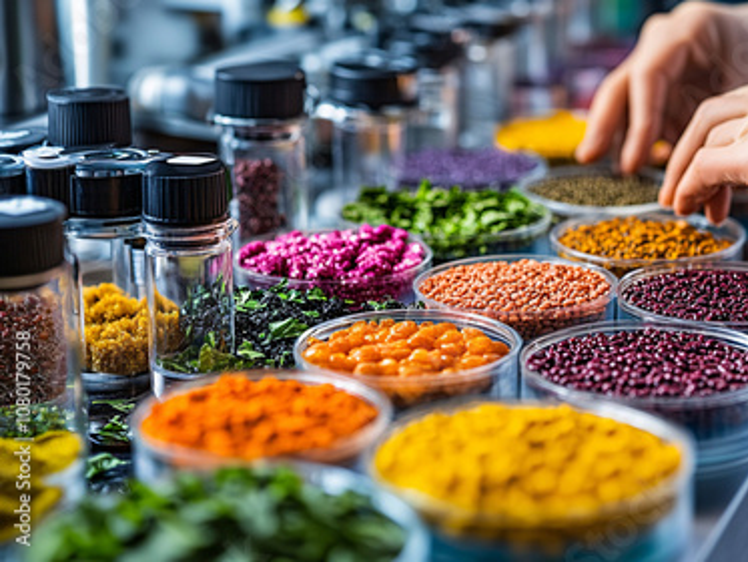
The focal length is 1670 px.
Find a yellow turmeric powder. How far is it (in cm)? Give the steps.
Location: (530, 468)
Opposite edges: (374, 464), (674, 472)
Apparent size = sqrt((674 - 374)^2 + (472 - 464)^2) = 300 px
Actual size ≈ 8.9 cm
Distance = focal length * actual size / apparent size = 1670 * 8.9 / 300 = 49.5 cm
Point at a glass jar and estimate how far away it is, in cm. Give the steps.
Location: (111, 269)
Opposite edges: (105, 151), (117, 396)
Apparent size = sqrt((117 - 105)^2 + (396 - 151)^2) = 245 px
Actual size ≈ 9.0 cm
Distance = focal length * actual size / apparent size = 1670 * 9.0 / 245 = 61.3 cm
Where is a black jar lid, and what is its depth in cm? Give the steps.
Location: (261, 91)
Opposite edges: (215, 95), (305, 89)
Apparent size = sqrt((305 - 215)^2 + (95 - 89)^2) = 90 px
Actual size ≈ 3.9 cm
Distance = focal length * actual size / apparent size = 1670 * 3.9 / 90 = 72.4 cm
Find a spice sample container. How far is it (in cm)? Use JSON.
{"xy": [668, 380], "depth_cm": 57.0}
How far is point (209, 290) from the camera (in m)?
0.61
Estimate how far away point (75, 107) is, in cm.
62.6
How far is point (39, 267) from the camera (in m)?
0.52
